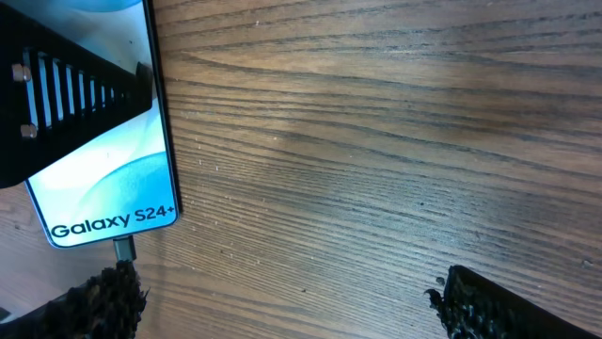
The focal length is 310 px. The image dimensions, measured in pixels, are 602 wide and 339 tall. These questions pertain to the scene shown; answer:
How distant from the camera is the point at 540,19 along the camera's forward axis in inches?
3.99

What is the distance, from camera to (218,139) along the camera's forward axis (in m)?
0.179

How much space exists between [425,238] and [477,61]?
3.26 inches

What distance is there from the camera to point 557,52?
103mm

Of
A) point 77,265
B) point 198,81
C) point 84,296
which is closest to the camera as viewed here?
point 84,296

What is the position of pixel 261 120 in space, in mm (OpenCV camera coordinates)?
(-20, -25, 162)

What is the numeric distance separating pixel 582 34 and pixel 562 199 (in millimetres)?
60

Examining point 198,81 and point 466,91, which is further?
point 198,81

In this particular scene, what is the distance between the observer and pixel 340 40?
0.425ft

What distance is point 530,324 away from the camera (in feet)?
0.205

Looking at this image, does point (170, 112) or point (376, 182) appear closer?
point (376, 182)

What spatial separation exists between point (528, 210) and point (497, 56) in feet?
0.212

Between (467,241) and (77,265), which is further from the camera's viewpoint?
(77,265)

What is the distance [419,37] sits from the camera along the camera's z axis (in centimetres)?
11.7

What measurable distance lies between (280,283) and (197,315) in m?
0.112

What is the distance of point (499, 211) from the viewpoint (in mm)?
130

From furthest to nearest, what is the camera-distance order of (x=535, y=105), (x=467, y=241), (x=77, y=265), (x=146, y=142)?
(x=77, y=265) > (x=146, y=142) > (x=467, y=241) > (x=535, y=105)

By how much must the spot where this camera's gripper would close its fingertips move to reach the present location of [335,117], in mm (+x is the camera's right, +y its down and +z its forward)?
(18, -59, 49)

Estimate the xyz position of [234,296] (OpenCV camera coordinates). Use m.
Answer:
(-0.049, 0.098, 0.233)

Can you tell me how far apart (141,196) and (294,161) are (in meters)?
0.114

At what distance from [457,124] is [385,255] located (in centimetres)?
7.8

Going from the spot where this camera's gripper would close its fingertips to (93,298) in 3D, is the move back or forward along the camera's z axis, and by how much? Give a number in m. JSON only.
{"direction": "back", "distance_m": 0.024}

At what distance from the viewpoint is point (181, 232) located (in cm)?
22.8

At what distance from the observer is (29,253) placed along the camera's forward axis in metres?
0.377

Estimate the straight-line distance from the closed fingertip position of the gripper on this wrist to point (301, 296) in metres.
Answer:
0.119

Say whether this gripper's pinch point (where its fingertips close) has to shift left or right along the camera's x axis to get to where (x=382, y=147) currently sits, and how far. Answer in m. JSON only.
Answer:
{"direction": "right", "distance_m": 0.039}

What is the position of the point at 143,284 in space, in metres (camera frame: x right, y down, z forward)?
(-0.146, 0.110, 0.285)
